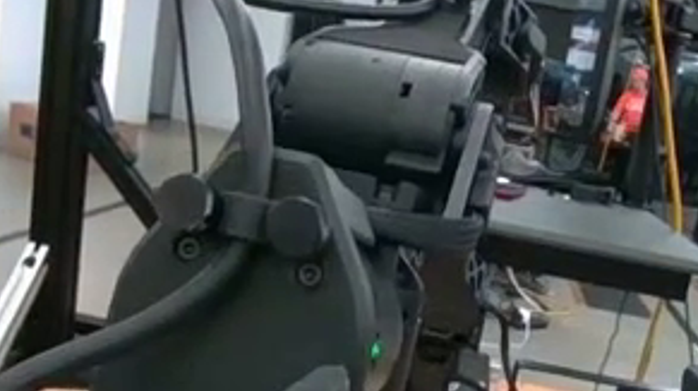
- Tell me the distance from the viewpoint to the spot at pixel column 25, row 77. Reply in plain English.
- The image puts the spot at pixel column 25, row 77 at a depth of 5.33 metres.
- Tell me the distance from the viewpoint to the spot at pixel column 471, row 133. Reply in plain English.
- The image puts the spot at pixel column 471, row 133 at a depth of 0.26 metres.
- Tell me the distance from the viewpoint to the spot at pixel column 5, row 70. Reply in plain English.
- The image puts the spot at pixel column 5, row 70 at a depth of 5.29 metres.
- Tell me the distance from the viewpoint to the spot at pixel column 596, row 332. Reply in plain English.
- The image puts the spot at pixel column 596, row 332 at a depth of 3.38 metres.
